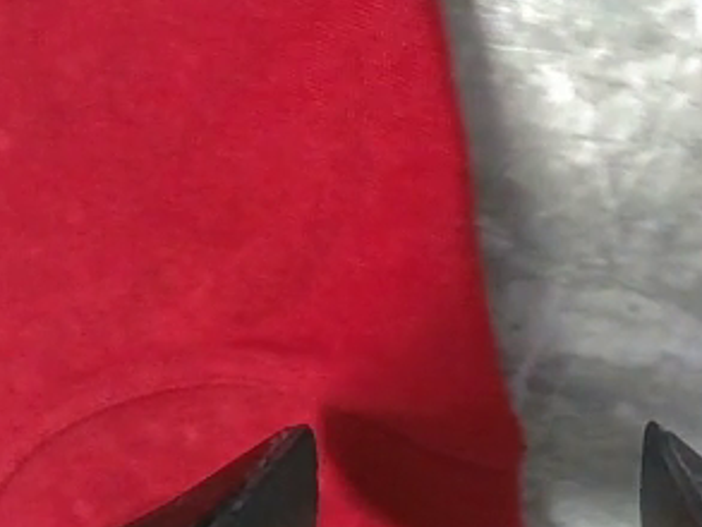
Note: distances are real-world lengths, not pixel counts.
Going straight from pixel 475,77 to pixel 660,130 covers 2.8 centimetres.
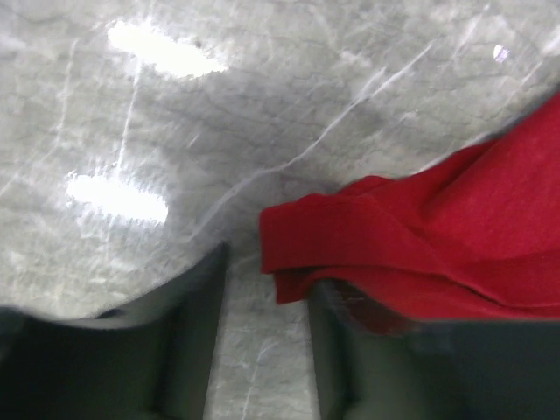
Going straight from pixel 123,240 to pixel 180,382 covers 8.3 centimetres.
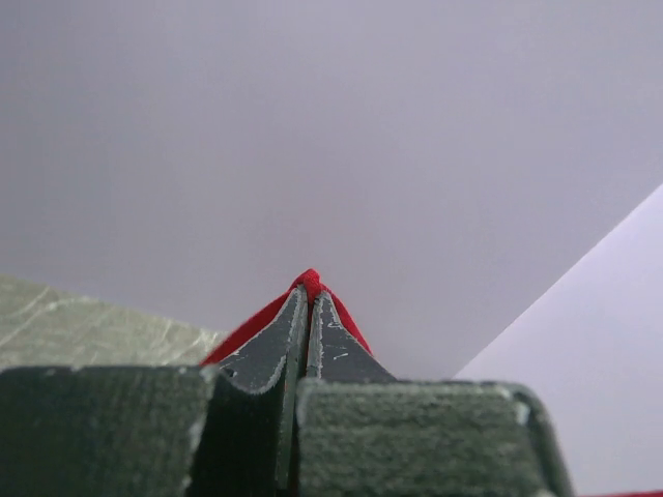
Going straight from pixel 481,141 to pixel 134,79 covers 57.5 centimetres.
